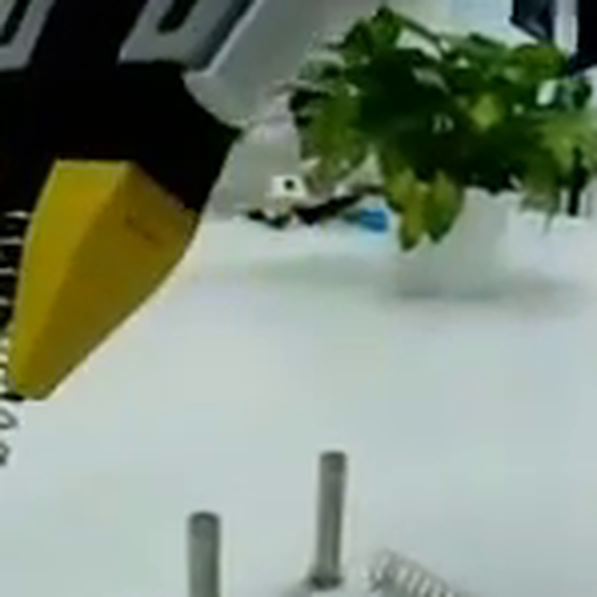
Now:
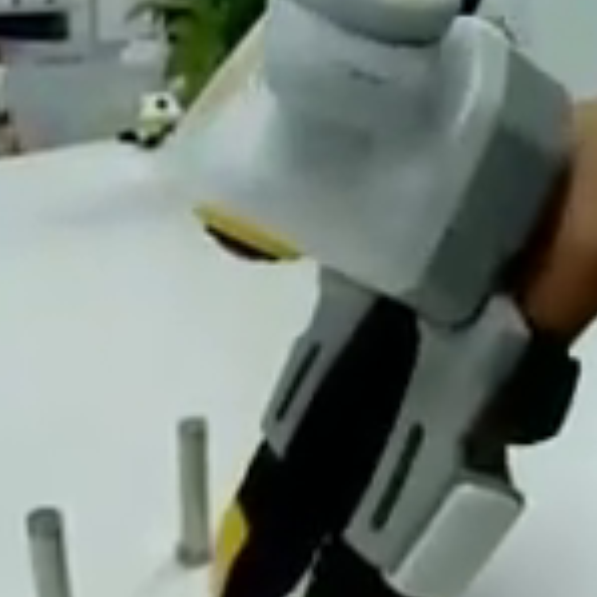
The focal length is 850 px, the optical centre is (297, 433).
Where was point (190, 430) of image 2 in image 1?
[330, 463]
